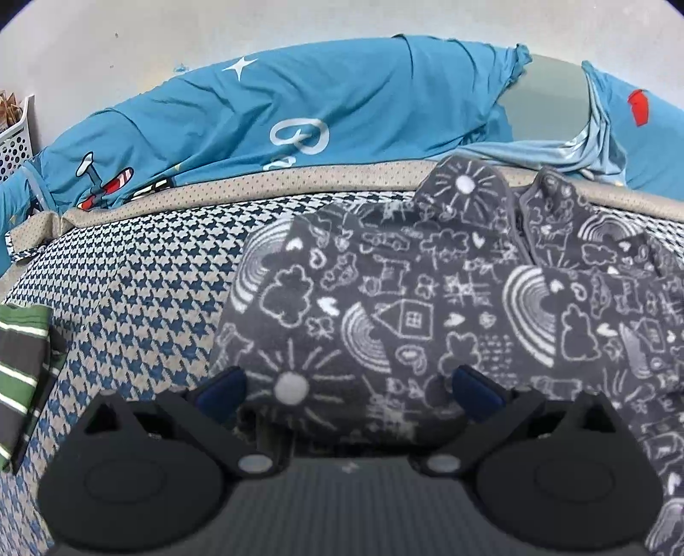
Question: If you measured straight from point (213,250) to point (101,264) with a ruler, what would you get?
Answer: 7.0 inches

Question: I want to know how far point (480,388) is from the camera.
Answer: 4.4 inches

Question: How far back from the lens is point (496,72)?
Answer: 10.7 inches

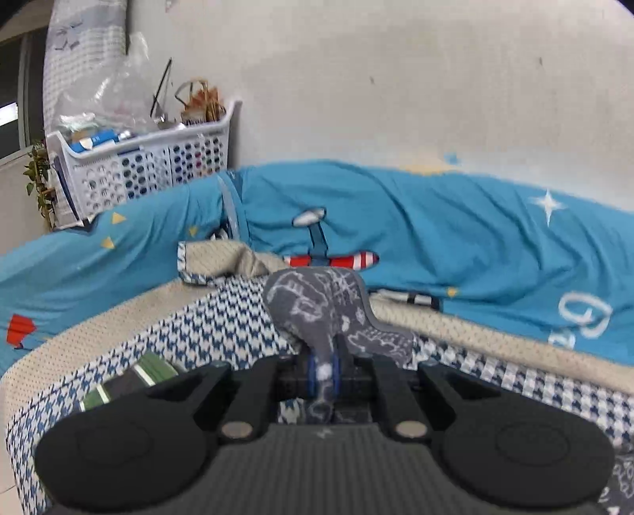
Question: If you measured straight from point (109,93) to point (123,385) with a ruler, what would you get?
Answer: 20.5 inches

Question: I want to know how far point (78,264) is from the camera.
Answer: 12.4 inches

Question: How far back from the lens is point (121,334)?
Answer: 13.6 inches

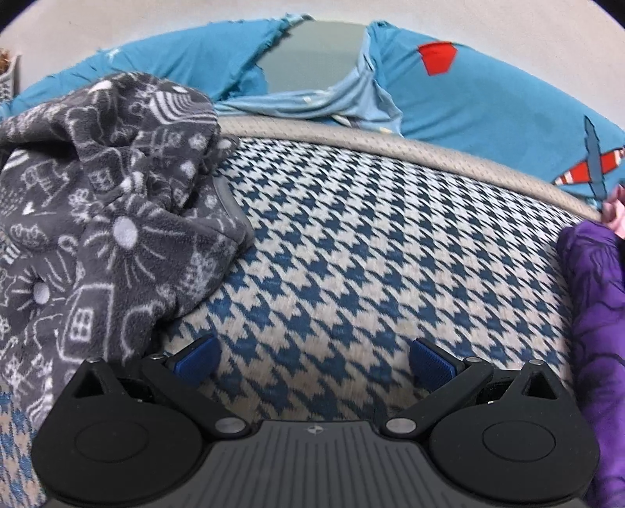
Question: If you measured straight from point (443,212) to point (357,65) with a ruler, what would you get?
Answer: 8.6 inches

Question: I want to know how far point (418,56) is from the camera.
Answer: 11.0 inches

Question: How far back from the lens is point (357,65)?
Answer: 11.7 inches

